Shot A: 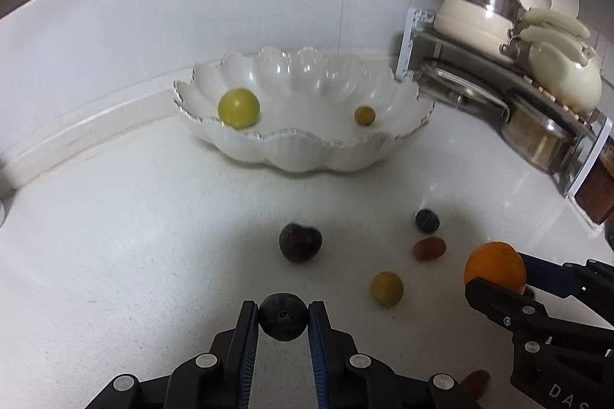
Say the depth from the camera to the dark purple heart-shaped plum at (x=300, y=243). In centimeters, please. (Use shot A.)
~18.5 cm.
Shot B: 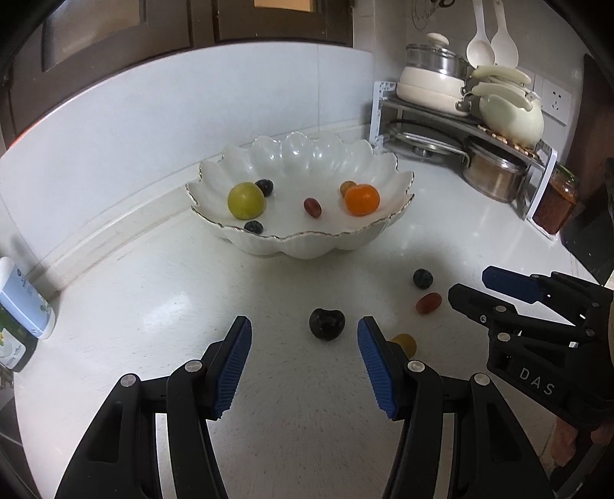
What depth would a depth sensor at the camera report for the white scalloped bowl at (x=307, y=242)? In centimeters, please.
~19.2 cm.
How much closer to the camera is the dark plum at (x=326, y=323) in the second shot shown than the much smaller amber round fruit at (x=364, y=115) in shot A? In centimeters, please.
11.5 cm.
